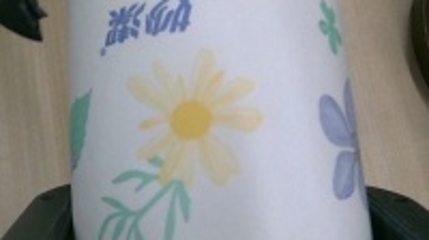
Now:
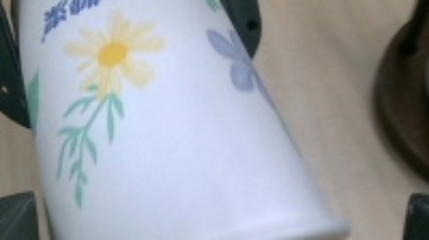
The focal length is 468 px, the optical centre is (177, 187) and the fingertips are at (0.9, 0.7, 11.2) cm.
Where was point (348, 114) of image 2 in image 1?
[379, 42]
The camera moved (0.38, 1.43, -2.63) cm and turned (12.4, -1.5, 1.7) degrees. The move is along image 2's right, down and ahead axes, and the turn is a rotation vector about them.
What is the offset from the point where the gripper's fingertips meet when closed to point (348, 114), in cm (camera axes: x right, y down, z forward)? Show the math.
In image 1: (379, 42)
Lens distortion: small
With the camera's turn undone = (379, 42) rotated by (-12.4, 1.5, -1.7) degrees = (382, 141)
Shift in x = 382 - 348 = 34 px
Pixels from centre = 382 - 177 = 205 px
Depth = (focal length * move right - pixels from centre * move ahead) / shift = (468 * 0.38 - 205 * (-2.63)) / 34 = (177.84 - (-539.15)) / 34 = 716.99 / 34 = 21.1 cm
Right of the camera = (x - centre x) * depth / focal length = (348 - 177) * 21.1 / 468 = 7.7 cm
Down from the camera = (y - centre y) * depth / focal length = (114 - 187) * 21.1 / 468 = -3.3 cm
Offset = (right, down, depth) - fingertips = (7.7, -3.3, 21.1) - (0.9, 0.7, 11.2) = (6.8, -4.0, 9.9) cm
Between the fingers? no
